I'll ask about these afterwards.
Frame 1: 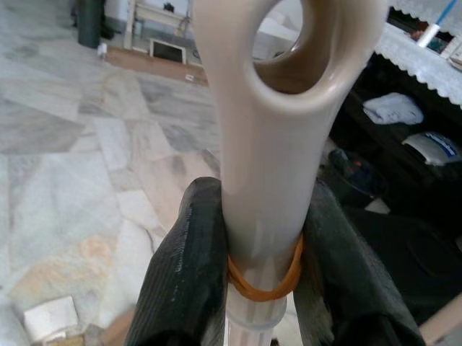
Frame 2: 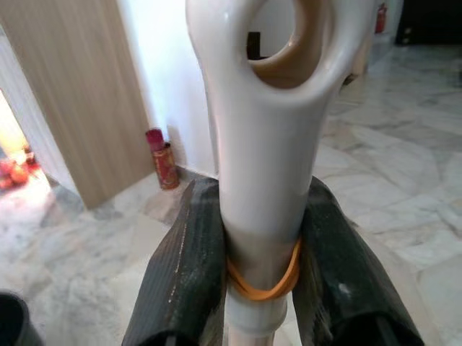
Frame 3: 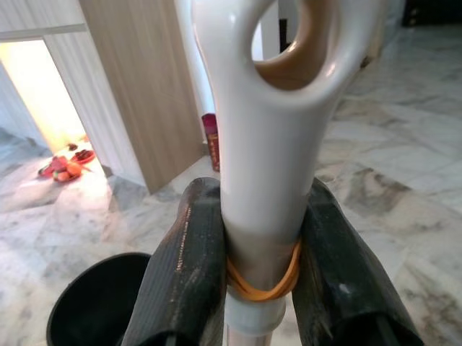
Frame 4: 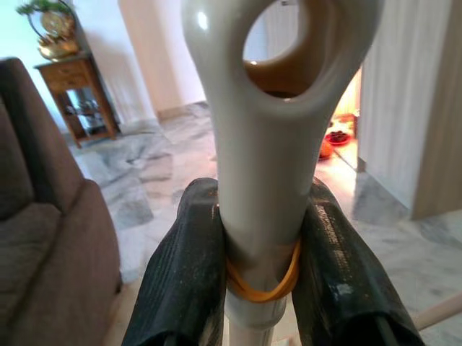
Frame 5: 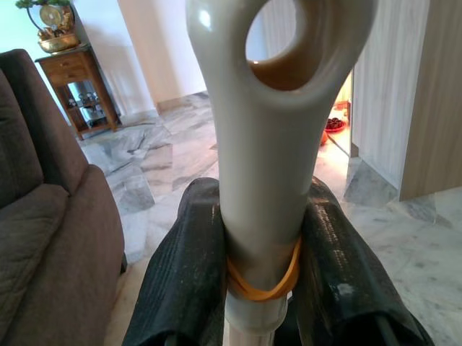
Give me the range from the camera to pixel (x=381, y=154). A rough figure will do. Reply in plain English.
Approximately 125 centimetres.

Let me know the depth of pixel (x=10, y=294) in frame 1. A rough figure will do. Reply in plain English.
Estimated at 73 centimetres.

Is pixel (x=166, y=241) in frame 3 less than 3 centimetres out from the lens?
No.

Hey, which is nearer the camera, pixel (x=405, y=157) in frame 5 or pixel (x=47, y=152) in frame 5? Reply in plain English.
Should be pixel (x=47, y=152) in frame 5.

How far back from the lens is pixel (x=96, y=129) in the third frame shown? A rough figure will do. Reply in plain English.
Estimated at 143 centimetres.

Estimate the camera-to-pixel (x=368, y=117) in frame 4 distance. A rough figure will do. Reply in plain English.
127 centimetres.

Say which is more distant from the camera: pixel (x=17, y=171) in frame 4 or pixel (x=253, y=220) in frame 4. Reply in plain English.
Pixel (x=17, y=171) in frame 4.

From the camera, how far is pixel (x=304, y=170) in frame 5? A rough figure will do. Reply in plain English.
Roughly 6 centimetres.

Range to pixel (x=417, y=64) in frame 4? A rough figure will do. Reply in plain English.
Somewhere near 91 centimetres.

